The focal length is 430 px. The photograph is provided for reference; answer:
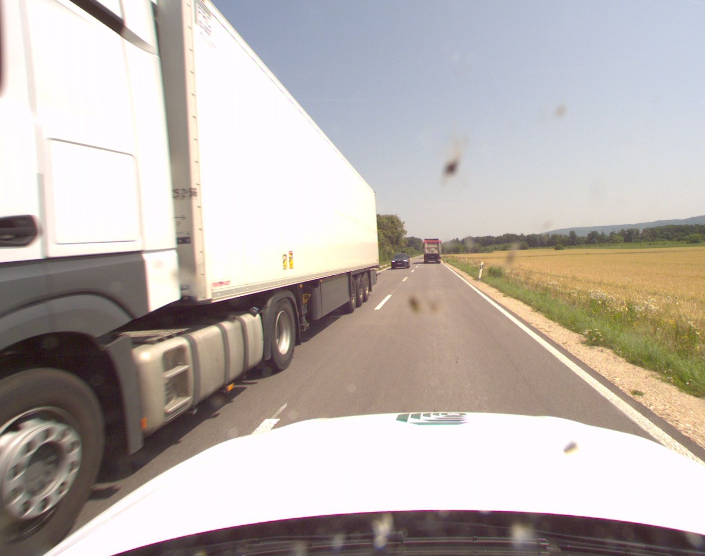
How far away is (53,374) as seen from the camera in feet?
8.54

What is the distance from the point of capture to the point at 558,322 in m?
9.00

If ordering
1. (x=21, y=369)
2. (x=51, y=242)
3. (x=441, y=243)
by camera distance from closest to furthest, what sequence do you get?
1. (x=21, y=369)
2. (x=51, y=242)
3. (x=441, y=243)

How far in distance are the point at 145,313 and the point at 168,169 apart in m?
1.13

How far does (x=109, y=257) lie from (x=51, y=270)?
1.32 feet

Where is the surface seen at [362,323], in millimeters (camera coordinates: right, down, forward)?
(308, 981, 9568)

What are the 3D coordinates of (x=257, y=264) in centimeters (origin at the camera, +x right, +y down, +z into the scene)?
(-104, -16, 521)

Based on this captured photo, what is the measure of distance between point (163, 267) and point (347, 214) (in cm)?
764

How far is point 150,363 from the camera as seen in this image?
3.51m

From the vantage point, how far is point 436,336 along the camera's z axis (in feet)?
25.3

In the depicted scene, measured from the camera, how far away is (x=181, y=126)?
3.88 metres

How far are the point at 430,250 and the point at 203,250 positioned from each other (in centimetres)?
5784

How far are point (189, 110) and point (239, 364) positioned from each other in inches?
99.5

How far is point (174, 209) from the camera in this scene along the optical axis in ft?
12.2

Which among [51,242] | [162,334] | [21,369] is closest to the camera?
[21,369]

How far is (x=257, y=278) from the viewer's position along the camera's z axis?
5.20 m

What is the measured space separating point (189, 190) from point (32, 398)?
200 cm

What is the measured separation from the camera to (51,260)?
269 cm

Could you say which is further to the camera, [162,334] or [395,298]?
[395,298]

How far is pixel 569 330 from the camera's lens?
7.98 metres

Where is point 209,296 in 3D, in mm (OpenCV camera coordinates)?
(-1262, 153, 4269)

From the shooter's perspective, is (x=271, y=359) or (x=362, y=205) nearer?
(x=271, y=359)

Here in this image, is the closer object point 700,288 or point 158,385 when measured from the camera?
point 158,385
